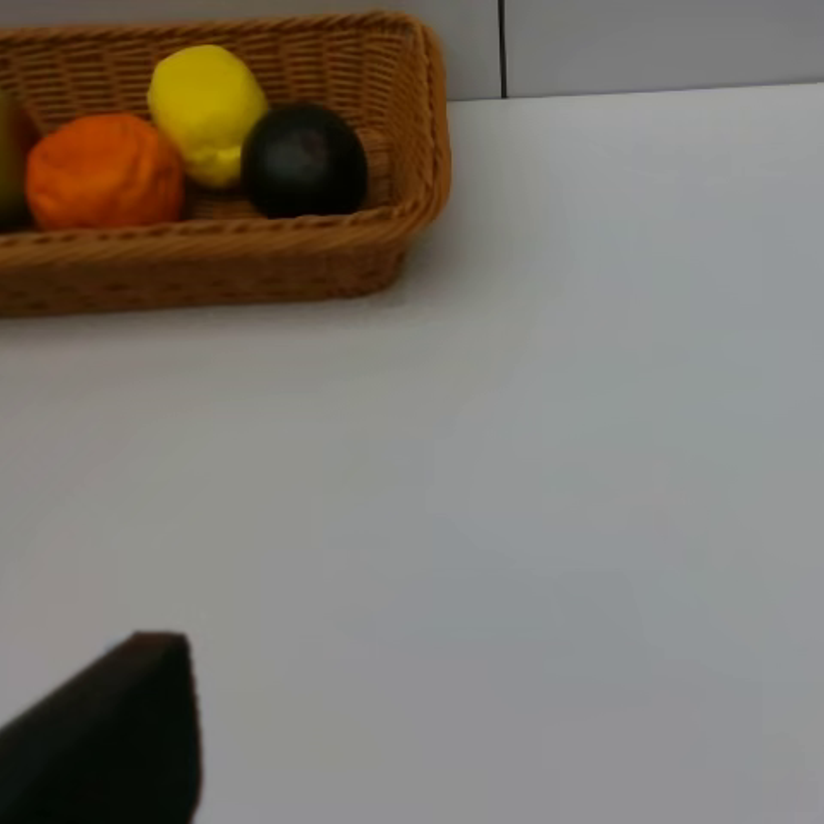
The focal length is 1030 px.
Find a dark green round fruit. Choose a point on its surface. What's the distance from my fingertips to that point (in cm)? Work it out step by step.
Where the fingertips would meet: pixel (581, 684), depth ≈ 12.0 cm
Dark green round fruit: pixel (304, 158), depth ≈ 51.1 cm
Ahead = object depth − fingertip depth = 51.1 − 12.0 = 39.1 cm
Right of the fingertips ≈ -12.1 cm
Down from the fingertips ≈ -15.9 cm
Straight-line distance = √(ahead² + right² + down²) = √(39.1² + (-12.1)² + (-15.9)²) = 43.9 cm
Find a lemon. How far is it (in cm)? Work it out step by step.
Pixel: (208, 112)
Edge pixels: (175, 53), (239, 155)
Apparent span = √((239 − 175)² + (155 − 53)²) = 120 px
Actual span ≈ 6.5 cm
Depth = focal length × actual span / apparent span = 1030 × 6.5 / 120 = 55.8 cm
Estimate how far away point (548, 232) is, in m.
0.568
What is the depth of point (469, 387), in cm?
49.2
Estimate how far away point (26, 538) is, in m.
0.436
